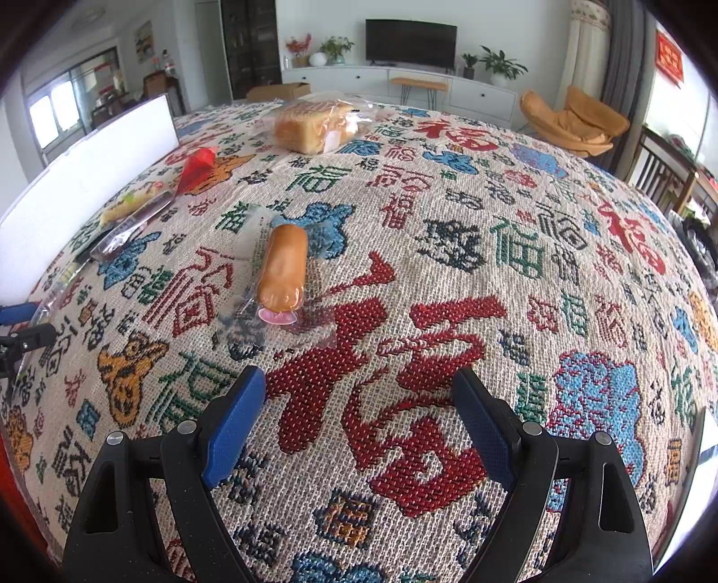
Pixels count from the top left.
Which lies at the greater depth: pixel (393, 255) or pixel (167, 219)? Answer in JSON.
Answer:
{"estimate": "pixel (167, 219)"}
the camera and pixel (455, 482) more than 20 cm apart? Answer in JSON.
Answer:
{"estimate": false}
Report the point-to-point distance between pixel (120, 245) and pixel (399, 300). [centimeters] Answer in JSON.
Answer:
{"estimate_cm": 23.9}
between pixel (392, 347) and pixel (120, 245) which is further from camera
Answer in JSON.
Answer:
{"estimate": "pixel (120, 245)"}
